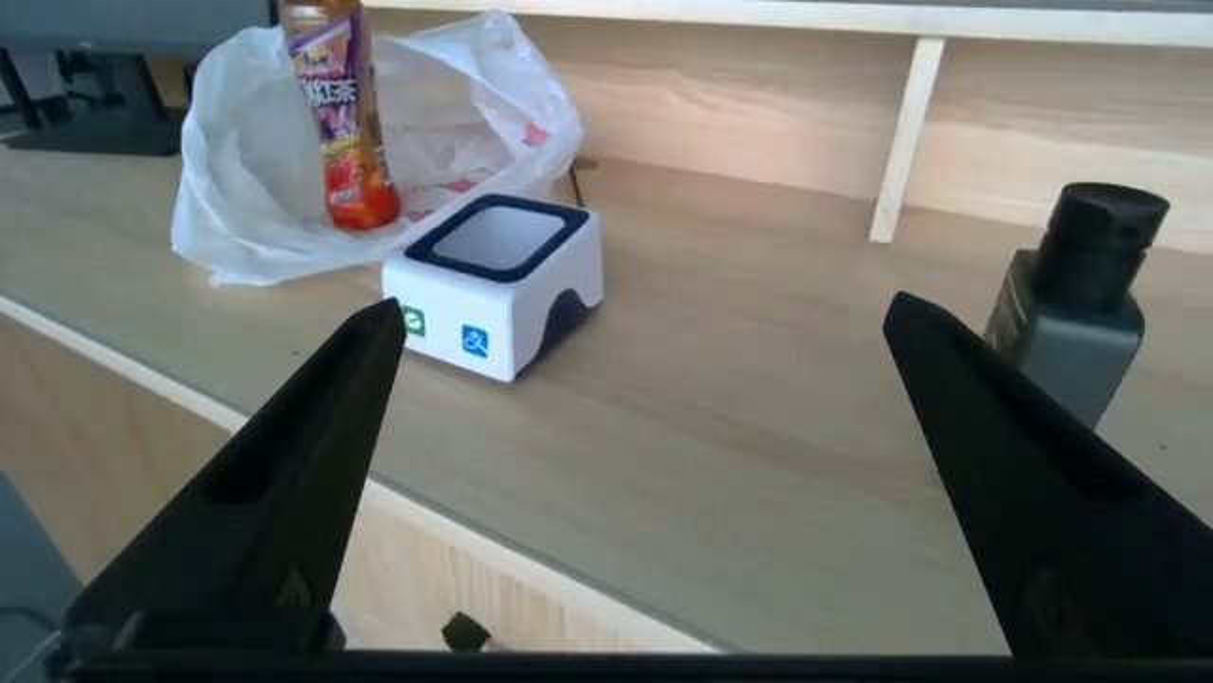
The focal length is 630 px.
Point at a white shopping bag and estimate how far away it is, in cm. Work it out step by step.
Position in the image: (237, 228)
Endpoints: (182, 160), (581, 138)
Size in the image = √((581 - 182)² + (160 - 138)²) = 400 px
Actual size ≈ 32.0 cm
Depth = focal length · actual size / size in the image = 630 · 32.0 / 400 = 50.4 cm
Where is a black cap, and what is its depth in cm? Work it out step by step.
Position in the image: (1104, 232)
Endpoints: (1074, 308), (1118, 187)
Size in the image = √((1118 - 1074)² + (308 - 187)²) = 129 px
Actual size ≈ 4.4 cm
Depth = focal length · actual size / size in the image = 630 · 4.4 / 129 = 21.5 cm
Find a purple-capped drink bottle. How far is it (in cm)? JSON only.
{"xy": [332, 114], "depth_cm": 51.4}
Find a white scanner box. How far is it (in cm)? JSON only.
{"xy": [497, 285], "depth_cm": 34.3}
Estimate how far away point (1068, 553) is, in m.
0.075
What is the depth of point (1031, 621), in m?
0.081
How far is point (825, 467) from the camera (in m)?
0.308
